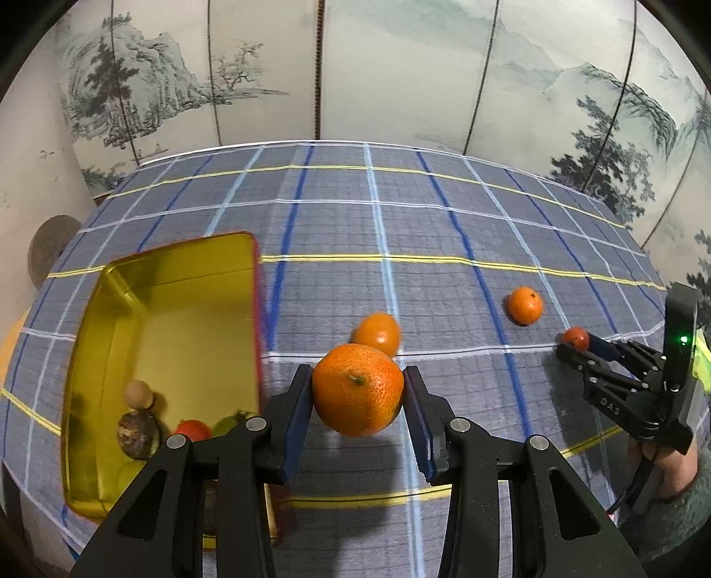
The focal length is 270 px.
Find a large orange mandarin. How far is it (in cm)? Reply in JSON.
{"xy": [358, 388], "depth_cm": 9.8}
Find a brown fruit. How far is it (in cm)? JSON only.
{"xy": [137, 433], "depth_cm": 12.8}
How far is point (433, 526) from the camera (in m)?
0.132
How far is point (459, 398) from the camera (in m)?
0.193
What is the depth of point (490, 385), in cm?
19.9
